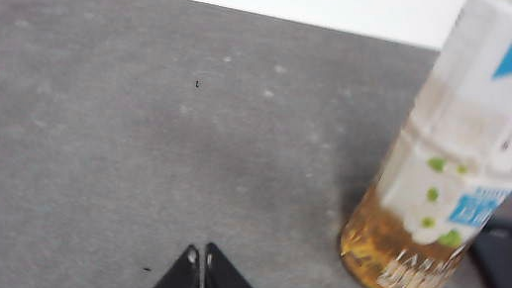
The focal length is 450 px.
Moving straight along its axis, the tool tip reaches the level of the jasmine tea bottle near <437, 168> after 0.102 metres.
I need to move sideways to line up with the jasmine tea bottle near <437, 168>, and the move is 0.115 metres to the right.
